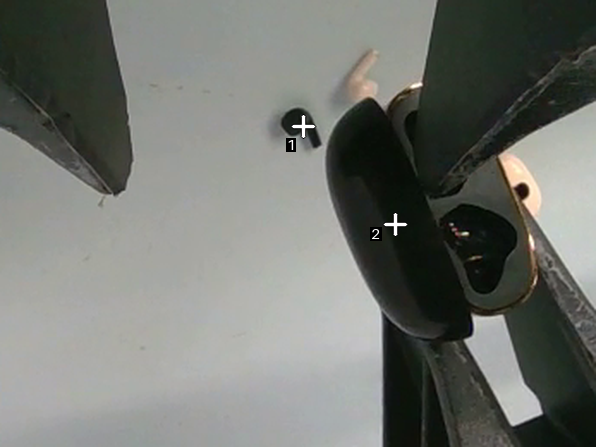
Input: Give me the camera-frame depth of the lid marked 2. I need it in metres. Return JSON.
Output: {"value_m": 0.143}
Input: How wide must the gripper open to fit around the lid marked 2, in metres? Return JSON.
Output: {"value_m": 0.017}
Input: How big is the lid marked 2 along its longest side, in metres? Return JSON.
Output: {"value_m": 0.048}
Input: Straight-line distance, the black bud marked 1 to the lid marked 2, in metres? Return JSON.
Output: {"value_m": 0.316}
